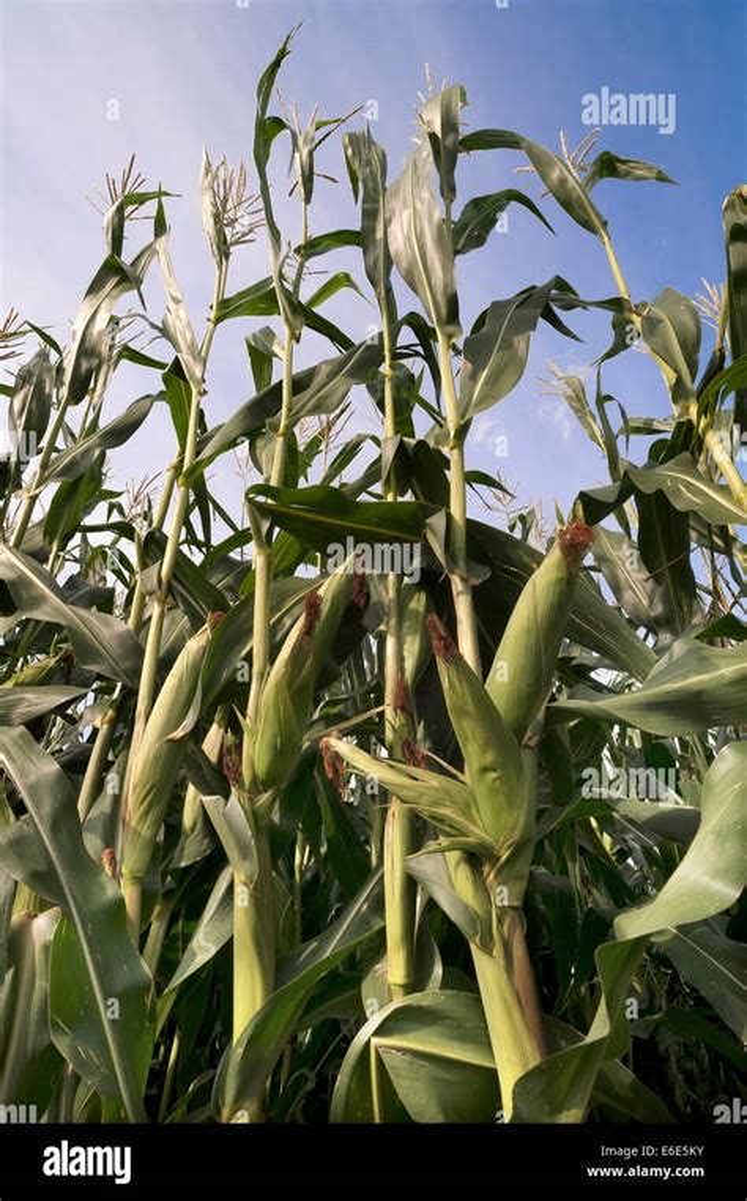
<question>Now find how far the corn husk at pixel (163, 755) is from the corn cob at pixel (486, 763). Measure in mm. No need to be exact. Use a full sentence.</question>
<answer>The Euclidean distance from the corn cob at pixel (486, 763) to the corn husk at pixel (163, 755) measures 356 millimetres.</answer>
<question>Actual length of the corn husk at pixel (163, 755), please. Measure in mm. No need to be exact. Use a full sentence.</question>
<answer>The estimate for the length of the corn husk at pixel (163, 755) is 266 millimetres.</answer>
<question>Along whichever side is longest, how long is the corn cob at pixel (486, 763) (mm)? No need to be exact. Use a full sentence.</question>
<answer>The real-world length of the corn cob at pixel (486, 763) comes to approximately 262 millimetres.</answer>
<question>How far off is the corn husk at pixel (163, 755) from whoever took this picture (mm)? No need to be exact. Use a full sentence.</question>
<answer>The corn husk at pixel (163, 755) is at a depth of 1177 millimetres.</answer>
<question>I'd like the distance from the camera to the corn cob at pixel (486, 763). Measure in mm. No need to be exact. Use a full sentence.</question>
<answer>The corn cob at pixel (486, 763) appears at a camera distance of 1008 millimetres.</answer>
